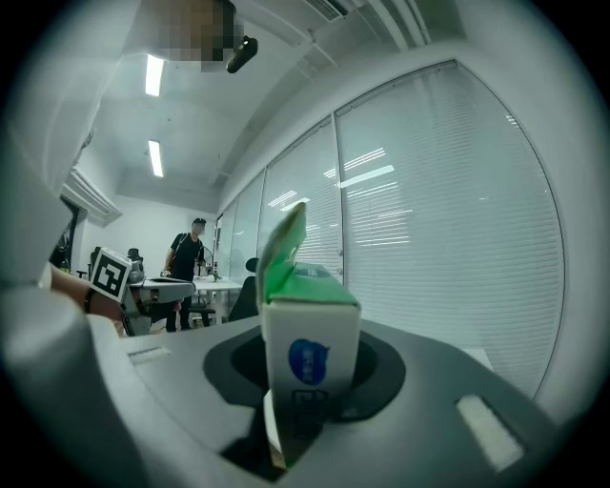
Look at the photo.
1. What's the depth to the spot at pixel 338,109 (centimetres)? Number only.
87.2
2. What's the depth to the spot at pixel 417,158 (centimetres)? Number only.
52.1
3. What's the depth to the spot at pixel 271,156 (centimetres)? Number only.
150.8
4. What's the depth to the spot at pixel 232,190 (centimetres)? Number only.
248.6
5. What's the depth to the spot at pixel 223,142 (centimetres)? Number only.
204.2
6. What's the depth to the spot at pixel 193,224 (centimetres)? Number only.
155.7
